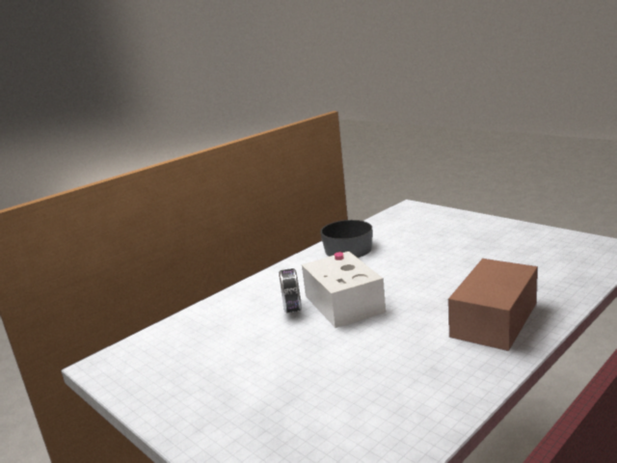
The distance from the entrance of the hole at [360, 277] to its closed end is 0.2 in.
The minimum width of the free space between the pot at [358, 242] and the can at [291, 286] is 7.5 in.
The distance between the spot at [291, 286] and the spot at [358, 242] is 11.2 in.
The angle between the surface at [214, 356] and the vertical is 90°.
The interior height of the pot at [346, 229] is 1.8 in.
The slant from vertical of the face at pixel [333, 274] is 90°.
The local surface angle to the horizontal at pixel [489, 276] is 0°.
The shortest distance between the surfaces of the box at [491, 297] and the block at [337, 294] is 5.5 in.
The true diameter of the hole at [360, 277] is 1.2 in.
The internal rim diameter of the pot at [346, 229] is 4.6 in.
